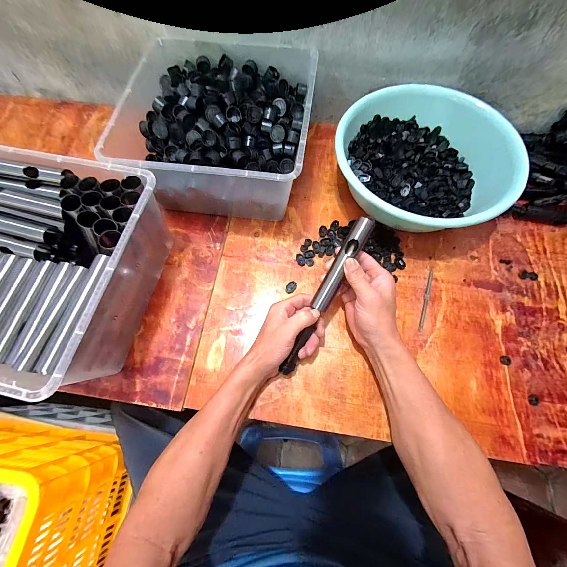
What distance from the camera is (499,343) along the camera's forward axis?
0.408 metres

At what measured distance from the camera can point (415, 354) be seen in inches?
15.80

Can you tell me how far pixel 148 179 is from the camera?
35.5 centimetres

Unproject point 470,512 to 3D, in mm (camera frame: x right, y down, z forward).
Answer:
(203, 248, 280)

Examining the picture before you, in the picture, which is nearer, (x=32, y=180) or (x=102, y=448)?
(x=32, y=180)

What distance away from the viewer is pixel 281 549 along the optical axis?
1.278ft

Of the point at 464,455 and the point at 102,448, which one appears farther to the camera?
the point at 102,448

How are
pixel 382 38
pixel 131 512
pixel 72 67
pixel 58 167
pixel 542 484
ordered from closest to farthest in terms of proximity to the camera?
pixel 131 512 → pixel 58 167 → pixel 382 38 → pixel 72 67 → pixel 542 484

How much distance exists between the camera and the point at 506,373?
39.3 cm

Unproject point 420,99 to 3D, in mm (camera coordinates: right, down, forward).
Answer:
(259, -348, 487)

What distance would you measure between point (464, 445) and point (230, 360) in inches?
12.66

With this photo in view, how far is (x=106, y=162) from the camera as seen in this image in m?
0.364

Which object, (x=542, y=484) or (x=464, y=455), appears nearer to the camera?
(x=464, y=455)

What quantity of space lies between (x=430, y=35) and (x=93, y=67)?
64.9 cm

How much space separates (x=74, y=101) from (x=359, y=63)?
2.138 feet

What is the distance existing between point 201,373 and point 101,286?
188mm

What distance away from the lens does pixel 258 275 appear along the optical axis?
0.453 meters

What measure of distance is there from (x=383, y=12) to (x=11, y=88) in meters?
0.830

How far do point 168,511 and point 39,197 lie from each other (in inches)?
17.49

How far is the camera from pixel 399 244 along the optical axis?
1.528ft

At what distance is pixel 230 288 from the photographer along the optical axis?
447mm

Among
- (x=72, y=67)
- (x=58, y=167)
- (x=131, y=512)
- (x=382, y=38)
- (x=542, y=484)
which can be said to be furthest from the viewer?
(x=542, y=484)

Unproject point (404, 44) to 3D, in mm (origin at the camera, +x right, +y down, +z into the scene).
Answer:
(204, -402, 434)
